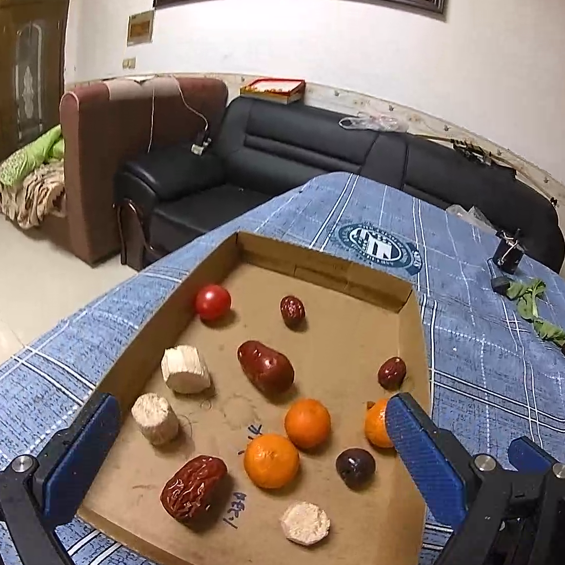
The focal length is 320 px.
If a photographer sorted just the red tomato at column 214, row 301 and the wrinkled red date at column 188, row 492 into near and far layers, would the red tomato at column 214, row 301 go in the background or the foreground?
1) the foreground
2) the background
2) the background
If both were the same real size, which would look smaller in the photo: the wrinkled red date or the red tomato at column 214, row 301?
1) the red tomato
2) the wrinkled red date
1) the red tomato
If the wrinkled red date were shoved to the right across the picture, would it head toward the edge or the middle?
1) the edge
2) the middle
2) the middle
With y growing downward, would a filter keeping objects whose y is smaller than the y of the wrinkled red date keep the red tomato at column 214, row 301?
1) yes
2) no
1) yes
